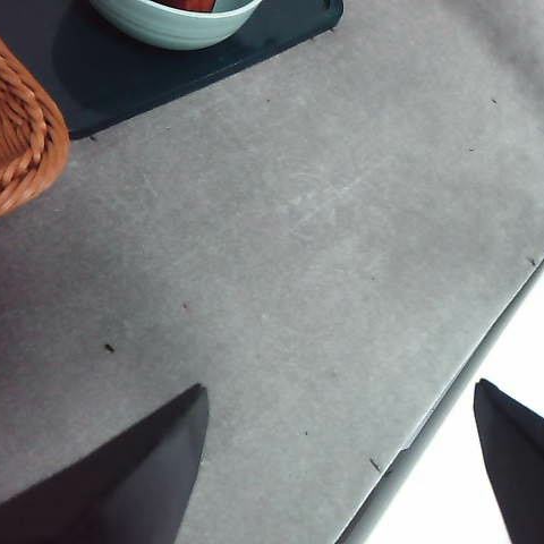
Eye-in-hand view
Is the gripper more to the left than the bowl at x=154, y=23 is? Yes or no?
no
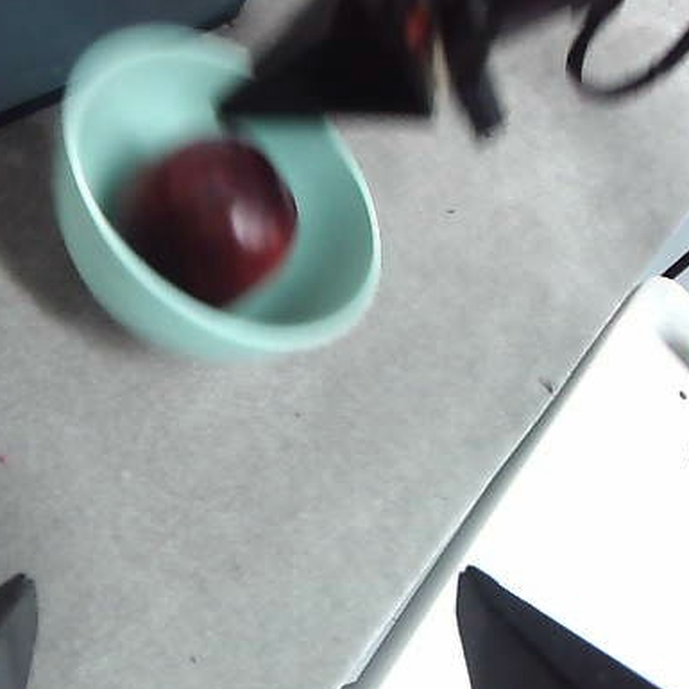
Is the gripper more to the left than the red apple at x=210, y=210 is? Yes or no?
no
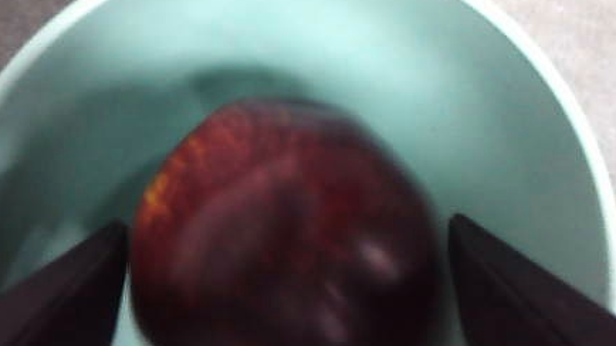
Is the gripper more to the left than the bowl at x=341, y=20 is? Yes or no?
yes
